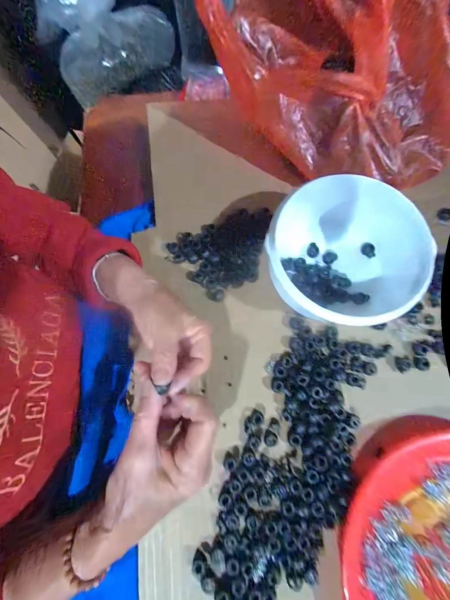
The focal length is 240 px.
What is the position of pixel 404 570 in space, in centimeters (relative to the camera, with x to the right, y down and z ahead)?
(17.0, 25.7, 22.8)

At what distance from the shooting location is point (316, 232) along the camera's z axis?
0.338 meters

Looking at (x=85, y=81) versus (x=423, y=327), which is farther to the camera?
(x=85, y=81)

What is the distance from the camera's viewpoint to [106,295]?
0.917ft

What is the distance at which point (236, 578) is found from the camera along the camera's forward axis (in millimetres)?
227

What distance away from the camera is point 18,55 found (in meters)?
0.621

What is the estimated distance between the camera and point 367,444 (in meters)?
0.261

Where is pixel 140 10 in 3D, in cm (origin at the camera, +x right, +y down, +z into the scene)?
(-21.2, -72.4, 60.0)

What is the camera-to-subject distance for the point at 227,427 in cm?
27.1

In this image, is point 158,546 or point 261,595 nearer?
point 261,595

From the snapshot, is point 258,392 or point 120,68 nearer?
point 258,392

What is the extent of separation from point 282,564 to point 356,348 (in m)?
0.228

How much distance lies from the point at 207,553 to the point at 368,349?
27.1cm

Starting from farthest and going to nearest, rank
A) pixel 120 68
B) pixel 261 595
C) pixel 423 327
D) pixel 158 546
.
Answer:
pixel 120 68
pixel 423 327
pixel 158 546
pixel 261 595

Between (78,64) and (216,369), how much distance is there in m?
0.841

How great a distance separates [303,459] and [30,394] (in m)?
0.273

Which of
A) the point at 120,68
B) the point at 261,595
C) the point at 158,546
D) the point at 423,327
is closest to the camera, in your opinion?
the point at 261,595

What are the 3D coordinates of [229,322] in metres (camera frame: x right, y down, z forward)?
(0.006, 0.028, 0.305)

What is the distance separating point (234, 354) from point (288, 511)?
0.542 feet

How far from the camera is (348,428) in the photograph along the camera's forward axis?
0.266 meters

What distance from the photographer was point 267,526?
0.241m

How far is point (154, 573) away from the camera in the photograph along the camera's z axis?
243mm

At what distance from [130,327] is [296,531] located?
276 millimetres
